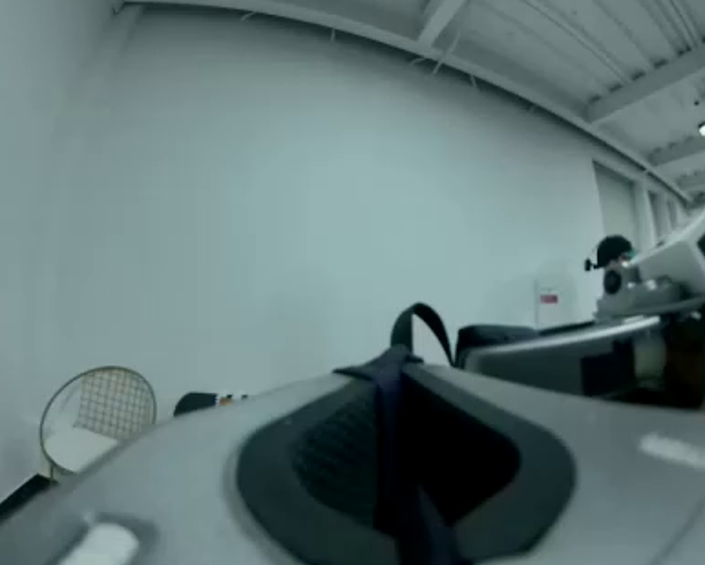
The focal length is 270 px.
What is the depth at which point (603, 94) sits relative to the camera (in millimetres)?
1772

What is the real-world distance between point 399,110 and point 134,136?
5.523 ft

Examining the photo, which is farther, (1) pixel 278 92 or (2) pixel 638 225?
(2) pixel 638 225

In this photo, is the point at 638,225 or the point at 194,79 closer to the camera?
the point at 194,79

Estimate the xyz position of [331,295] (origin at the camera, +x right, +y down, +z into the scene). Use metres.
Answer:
(-0.114, 0.071, 1.514)

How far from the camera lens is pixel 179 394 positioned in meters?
1.28

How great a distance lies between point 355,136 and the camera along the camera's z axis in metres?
1.58

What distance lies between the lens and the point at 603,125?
217.3 centimetres

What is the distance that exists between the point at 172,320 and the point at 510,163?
8.581 feet

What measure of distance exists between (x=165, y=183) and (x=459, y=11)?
2.27 metres

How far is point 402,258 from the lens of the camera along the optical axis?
5.383 feet

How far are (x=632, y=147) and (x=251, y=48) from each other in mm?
4807

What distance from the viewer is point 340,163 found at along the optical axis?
1.55 m

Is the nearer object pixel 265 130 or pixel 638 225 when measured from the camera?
pixel 265 130

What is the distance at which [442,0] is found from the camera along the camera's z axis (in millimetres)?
1124

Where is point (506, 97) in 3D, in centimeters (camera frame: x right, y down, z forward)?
(146.1, -172.4, 200.0)

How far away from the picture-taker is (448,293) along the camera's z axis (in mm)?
1722

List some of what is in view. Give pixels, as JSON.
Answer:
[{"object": "backpack", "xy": [389, 498]}]
